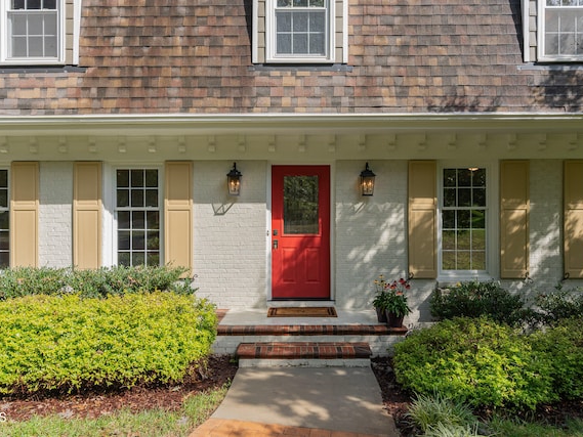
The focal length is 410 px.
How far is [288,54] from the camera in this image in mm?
6276

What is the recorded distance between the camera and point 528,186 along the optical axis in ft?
20.2

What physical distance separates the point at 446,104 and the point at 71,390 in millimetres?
5871

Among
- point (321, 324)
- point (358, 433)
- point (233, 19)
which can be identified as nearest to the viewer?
point (358, 433)

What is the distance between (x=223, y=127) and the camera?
5.82m

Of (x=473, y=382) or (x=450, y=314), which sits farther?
(x=450, y=314)

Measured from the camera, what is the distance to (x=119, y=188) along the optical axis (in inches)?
261

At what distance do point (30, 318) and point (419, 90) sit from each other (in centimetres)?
567

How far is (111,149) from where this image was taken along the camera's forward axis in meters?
6.37

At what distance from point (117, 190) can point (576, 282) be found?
7336mm

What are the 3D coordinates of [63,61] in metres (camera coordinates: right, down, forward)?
(-3.46, -2.38, 6.23)

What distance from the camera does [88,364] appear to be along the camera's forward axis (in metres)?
3.99

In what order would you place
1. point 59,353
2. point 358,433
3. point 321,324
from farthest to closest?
1. point 321,324
2. point 59,353
3. point 358,433

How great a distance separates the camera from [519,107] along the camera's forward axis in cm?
581

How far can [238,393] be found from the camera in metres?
4.12

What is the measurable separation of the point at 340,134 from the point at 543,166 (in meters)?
3.21

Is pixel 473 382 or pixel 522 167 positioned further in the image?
pixel 522 167

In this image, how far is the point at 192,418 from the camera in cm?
364

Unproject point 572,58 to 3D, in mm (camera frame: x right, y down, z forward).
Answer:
(4219, -2402, 6003)

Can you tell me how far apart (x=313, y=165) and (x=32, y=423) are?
4776mm

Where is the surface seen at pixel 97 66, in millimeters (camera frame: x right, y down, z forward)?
(-2944, -2323, 6237)

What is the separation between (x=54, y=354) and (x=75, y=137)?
3.61 m

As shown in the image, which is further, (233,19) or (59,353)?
(233,19)
